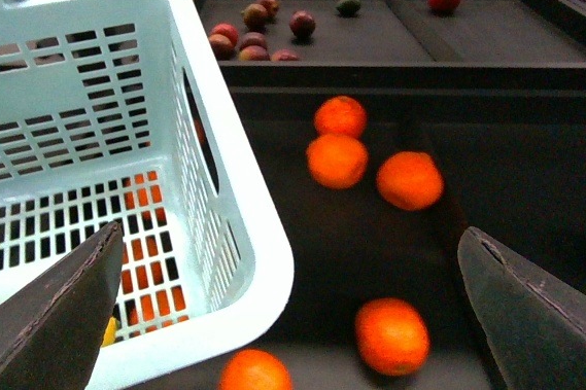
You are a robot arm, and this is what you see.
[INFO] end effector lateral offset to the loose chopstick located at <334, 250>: not visible
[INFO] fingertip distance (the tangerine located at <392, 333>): 0.395 meters
